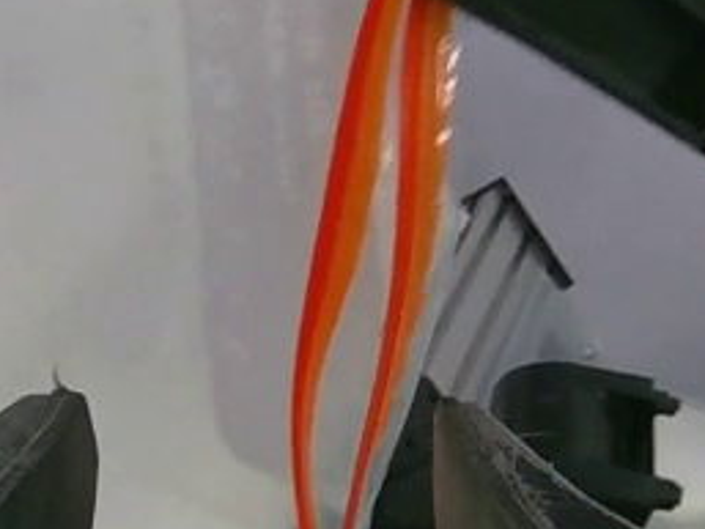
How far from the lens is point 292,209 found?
0.640 metres

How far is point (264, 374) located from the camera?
0.574 m

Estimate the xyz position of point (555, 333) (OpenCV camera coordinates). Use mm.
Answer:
(137, 47, 821)

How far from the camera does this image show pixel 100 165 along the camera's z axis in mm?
538

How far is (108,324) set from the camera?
1.664 ft

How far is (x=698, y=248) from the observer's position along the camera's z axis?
82.4 centimetres

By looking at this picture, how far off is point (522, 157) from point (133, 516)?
0.428 m

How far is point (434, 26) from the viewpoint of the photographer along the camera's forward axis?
0.230 meters

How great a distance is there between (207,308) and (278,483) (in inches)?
3.49

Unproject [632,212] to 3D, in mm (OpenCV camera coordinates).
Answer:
(188, -35, 818)

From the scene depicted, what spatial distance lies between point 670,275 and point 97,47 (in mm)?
454

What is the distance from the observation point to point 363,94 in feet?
0.740

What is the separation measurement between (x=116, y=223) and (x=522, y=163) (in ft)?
1.190

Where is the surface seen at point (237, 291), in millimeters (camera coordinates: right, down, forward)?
(-57, 14, 581)

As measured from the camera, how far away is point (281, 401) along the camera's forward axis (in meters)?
0.576

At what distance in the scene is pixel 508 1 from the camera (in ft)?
0.761
